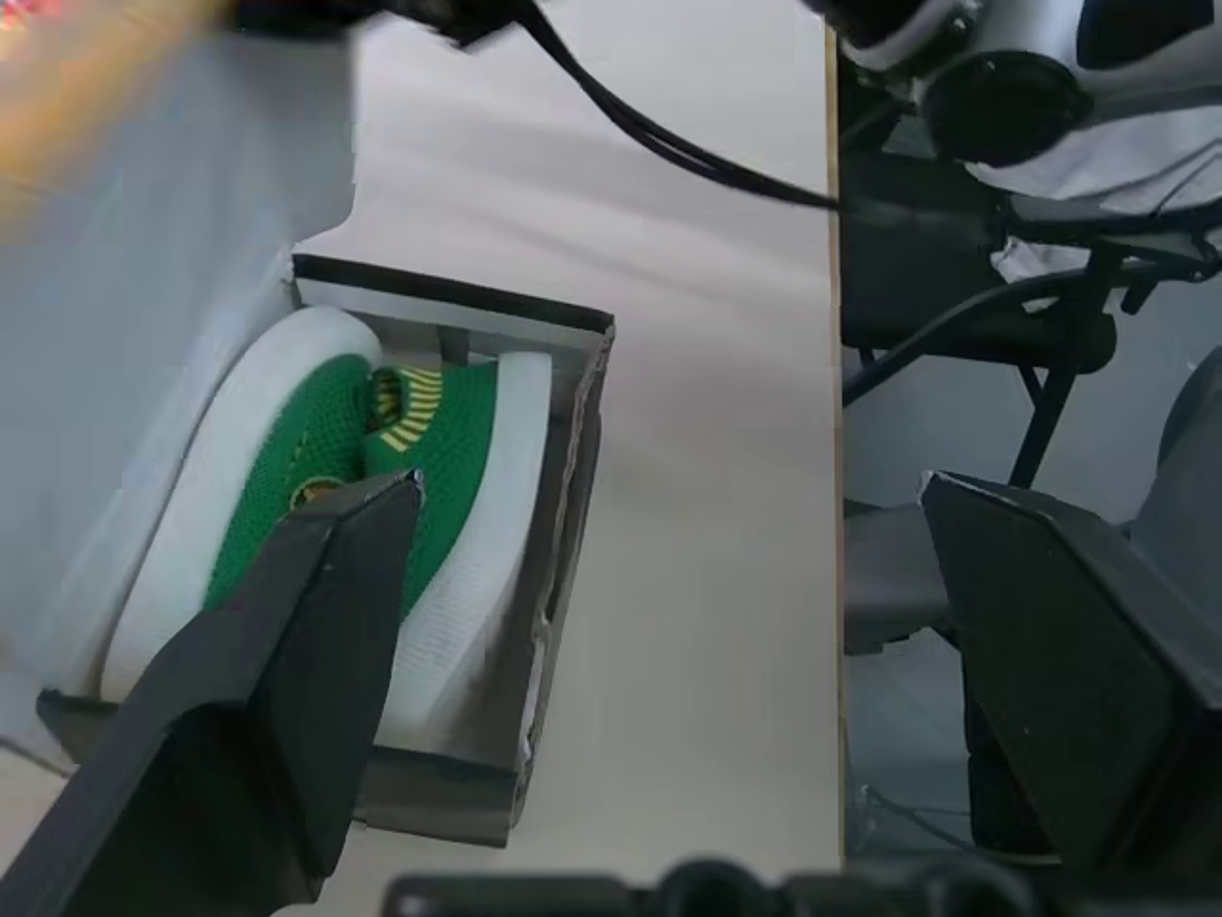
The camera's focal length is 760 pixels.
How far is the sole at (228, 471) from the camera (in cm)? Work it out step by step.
Real size ≈ 13.0 cm
Edges: (116, 626), (343, 313)
Size in the image = √((343 − 116)² + (626 − 313)²) = 387 px
Distance = focal length × real size ÷ size in the image = 760 × 13.0 ÷ 387 = 25.5 cm
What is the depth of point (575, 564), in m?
0.293
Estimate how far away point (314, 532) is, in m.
0.074
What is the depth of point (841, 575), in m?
0.312
